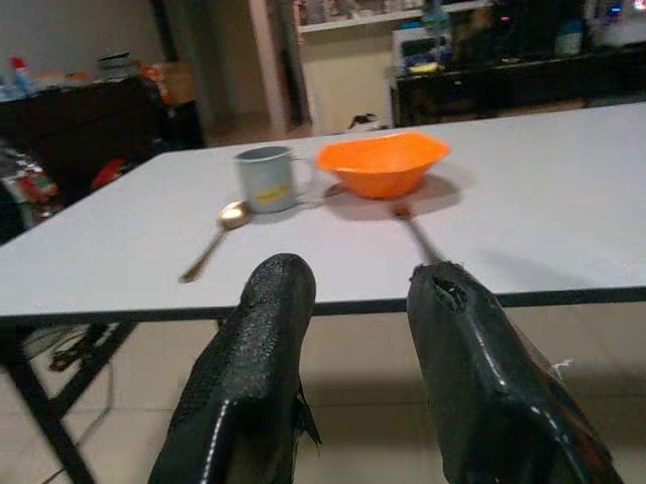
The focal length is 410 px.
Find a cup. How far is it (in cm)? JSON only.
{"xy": [263, 166], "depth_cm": 51.5}
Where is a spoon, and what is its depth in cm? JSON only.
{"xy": [234, 216], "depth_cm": 51.5}
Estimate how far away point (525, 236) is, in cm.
41.1
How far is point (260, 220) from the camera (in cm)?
52.9
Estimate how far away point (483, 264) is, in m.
0.38
